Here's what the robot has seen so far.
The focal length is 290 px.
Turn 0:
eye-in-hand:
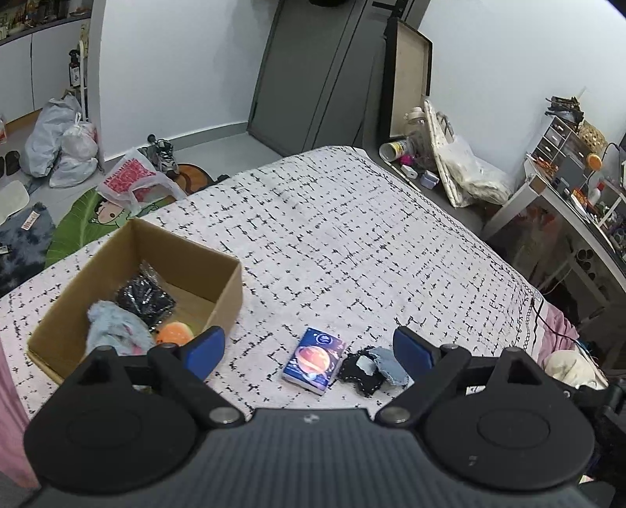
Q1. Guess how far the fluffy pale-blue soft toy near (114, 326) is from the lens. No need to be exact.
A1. Looks like 233mm.

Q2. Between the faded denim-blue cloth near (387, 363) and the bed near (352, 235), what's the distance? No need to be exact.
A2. Roughly 270mm in a straight line.

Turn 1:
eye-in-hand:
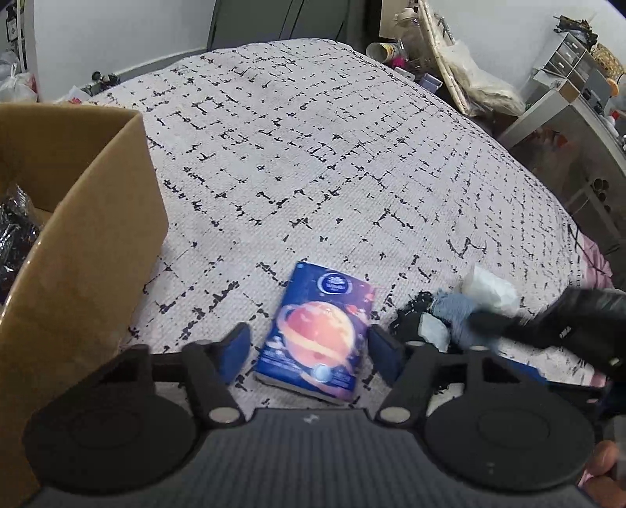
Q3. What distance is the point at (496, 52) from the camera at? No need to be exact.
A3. I'd say 628mm.

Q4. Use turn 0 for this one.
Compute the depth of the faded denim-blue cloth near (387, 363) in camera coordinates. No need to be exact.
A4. That's 324mm.

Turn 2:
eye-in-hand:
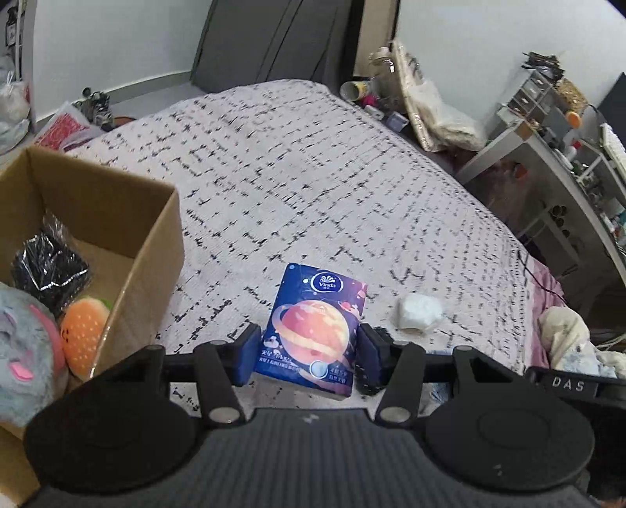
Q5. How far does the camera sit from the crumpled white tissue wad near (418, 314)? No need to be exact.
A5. I'd say 268mm.

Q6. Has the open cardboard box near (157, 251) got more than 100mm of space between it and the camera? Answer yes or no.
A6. Yes

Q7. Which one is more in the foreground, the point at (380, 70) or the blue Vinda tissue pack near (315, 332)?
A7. The blue Vinda tissue pack near (315, 332) is closer to the camera.

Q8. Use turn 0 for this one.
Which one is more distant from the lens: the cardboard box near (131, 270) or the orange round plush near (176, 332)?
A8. The cardboard box is the farther one.

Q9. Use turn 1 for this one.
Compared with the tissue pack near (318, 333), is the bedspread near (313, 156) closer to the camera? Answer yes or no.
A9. No

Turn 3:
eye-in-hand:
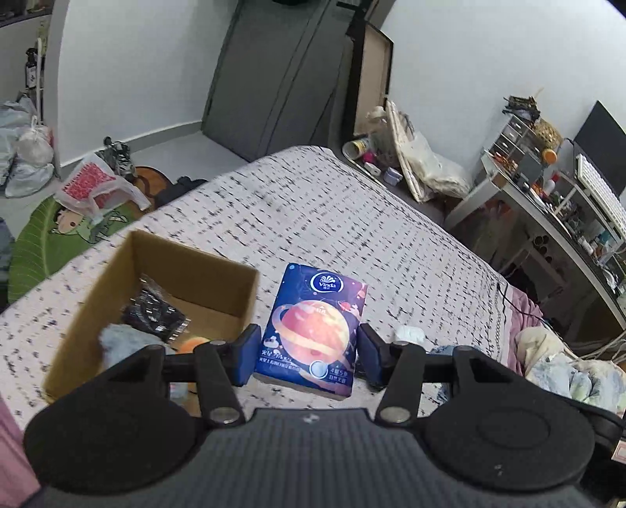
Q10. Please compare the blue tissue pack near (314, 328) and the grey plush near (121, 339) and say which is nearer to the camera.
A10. Should be the blue tissue pack.

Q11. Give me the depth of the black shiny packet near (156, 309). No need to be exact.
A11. Estimated at 292mm.

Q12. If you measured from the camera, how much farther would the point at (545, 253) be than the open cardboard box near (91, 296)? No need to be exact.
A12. Looks like 677mm.

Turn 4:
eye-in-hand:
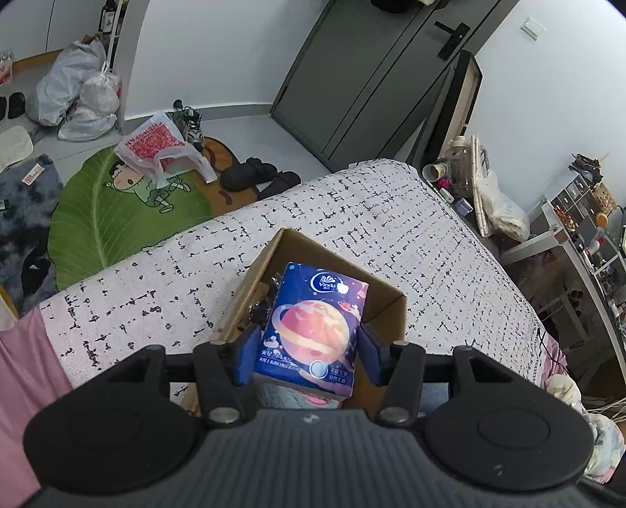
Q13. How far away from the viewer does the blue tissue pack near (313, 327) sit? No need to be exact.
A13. 144mm or so.

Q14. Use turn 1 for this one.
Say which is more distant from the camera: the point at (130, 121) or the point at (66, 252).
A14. Farther: the point at (130, 121)

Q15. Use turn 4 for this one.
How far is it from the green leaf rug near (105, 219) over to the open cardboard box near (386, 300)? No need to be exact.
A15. Around 867mm, point to point.

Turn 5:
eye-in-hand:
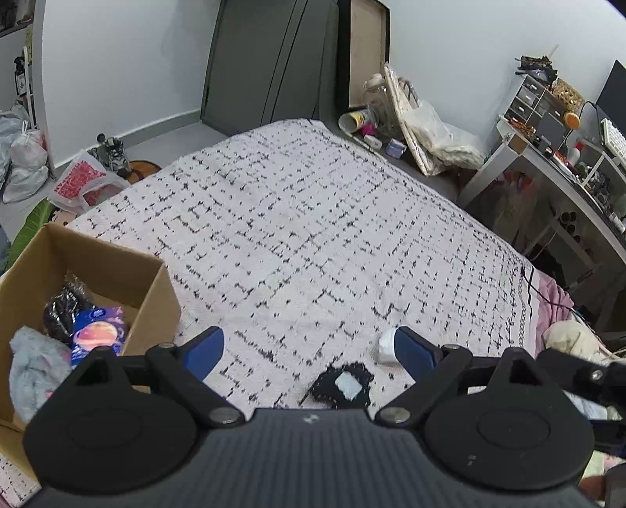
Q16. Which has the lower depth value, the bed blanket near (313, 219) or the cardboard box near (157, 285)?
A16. The cardboard box, by the look of it.

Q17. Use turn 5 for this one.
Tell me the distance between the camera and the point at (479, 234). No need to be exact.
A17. The depth is 540mm.

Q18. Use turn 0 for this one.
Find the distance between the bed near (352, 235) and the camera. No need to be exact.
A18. It's about 532mm away.

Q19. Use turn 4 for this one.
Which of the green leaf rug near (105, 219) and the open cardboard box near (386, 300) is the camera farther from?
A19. The green leaf rug.

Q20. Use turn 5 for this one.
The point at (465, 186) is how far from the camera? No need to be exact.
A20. Close to 755mm.

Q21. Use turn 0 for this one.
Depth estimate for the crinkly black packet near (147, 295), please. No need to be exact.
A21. 308mm or so.

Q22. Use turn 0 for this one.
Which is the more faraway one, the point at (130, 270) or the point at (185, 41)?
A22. The point at (185, 41) lies farther out.

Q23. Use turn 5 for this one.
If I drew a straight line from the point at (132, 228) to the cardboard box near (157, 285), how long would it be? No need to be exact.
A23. Somewhere around 193mm.

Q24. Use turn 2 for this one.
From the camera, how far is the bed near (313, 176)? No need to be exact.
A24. 379mm, roughly.

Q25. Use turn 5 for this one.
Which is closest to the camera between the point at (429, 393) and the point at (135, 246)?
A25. The nearer one is the point at (429, 393).

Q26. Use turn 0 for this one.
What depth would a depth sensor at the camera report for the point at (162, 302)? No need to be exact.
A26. The camera is 317mm from the point at (162, 302).

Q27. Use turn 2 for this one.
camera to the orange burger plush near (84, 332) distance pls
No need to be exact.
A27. 141mm, roughly.

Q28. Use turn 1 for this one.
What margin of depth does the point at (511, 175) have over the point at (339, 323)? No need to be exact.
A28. by 243mm

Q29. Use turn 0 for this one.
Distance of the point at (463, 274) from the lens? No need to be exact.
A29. About 536mm.

